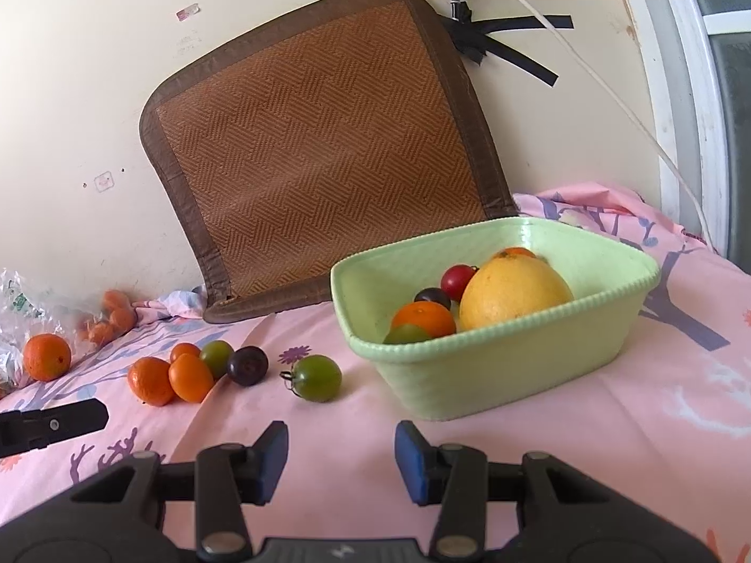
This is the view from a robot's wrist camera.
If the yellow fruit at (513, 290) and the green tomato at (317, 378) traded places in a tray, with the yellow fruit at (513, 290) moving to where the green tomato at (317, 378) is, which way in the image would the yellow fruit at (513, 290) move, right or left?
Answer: left
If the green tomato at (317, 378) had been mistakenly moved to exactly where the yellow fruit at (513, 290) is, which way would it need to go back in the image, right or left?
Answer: left
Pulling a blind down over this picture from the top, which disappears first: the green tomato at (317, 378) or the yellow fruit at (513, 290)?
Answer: the yellow fruit
